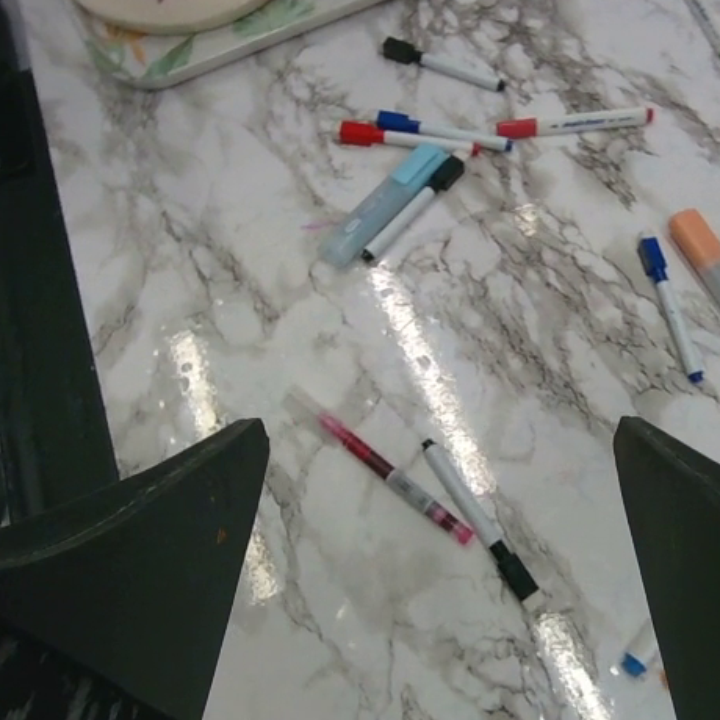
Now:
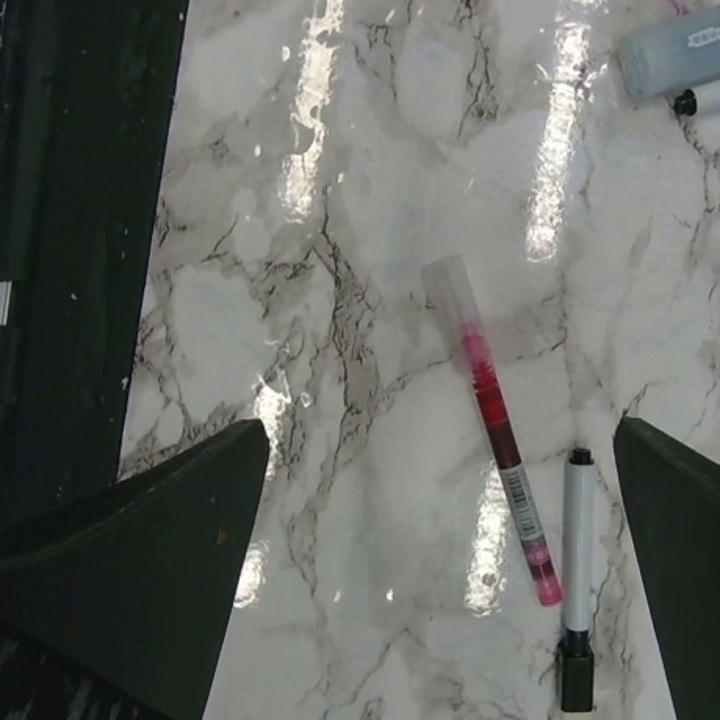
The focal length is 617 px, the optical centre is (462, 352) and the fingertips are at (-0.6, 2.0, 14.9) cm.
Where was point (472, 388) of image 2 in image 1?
[344, 447]
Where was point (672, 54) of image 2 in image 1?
[342, 239]
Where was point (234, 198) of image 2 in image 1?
[159, 433]
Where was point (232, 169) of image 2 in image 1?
[152, 421]
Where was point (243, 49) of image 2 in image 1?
[132, 362]
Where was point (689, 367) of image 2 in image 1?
[456, 366]
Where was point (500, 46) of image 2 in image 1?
[263, 286]
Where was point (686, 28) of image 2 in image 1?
[342, 227]
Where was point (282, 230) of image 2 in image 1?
[194, 434]
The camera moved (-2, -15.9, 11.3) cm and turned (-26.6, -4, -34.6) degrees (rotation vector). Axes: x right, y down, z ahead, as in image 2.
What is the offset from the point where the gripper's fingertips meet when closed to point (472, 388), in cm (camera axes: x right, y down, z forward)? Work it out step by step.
Match in image 1: (344, 447)
Lens distortion: small
Without the rotation = (344, 447) rotated by (26.6, 4, 34.6) degrees = (434, 94)
Disparity in y = 94 - 388 = -294 px
Pixels from centre = 94 - 352 = -258 px
Depth = (focal length × move down - pixels from centre × move ahead) / disparity = (617 × (-15.9) - (-258) × 11.3) / (-294) = (-9810.3 - (-2915.4)) / (-294) = -6894.9 / (-294) = 23.5 cm
Right of the camera = (x - centre x) × depth / focal length = (472 - 462) × 23.5 / 617 = 0.4 cm
Down from the camera = (y - centre y) × depth / focal length = (388 - 352) × 23.5 / 617 = 1.4 cm
From the fingertips = (right, down, depth) - fingertips = (0.4, 1.4, 23.5) - (-0.6, 2.0, 14.9) = (1.0, -0.6, 8.6) cm
Between the fingers? no
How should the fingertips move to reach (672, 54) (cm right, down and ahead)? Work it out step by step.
Match in image 1: (342, 239)
Lens distortion: small
Without the rotation = (342, 239) rotated by (26.6, 4, 34.6) degrees = (565, -143)
Disparity in y = -143 - 54 = -197 px
Pixels from centre = -143 - 352 = -495 px
Depth = (focal length × move down - pixels from centre × move ahead) / disparity = (617 × (-15.9) - (-495) × 11.3) / (-197) = (-9810.3 - (-5593.5)) / (-197) = -4216.8 / (-197) = 21.4 cm
Right of the camera ≈ 7.4 cm
Down from the camera ≈ -10.5 cm
From the fingertips = (right, down, depth) - fingertips = (7.4, -10.5, 21.4) - (-0.6, 2.0, 14.9) = (8.0, -12.5, 6.5) cm
Between the fingers? no
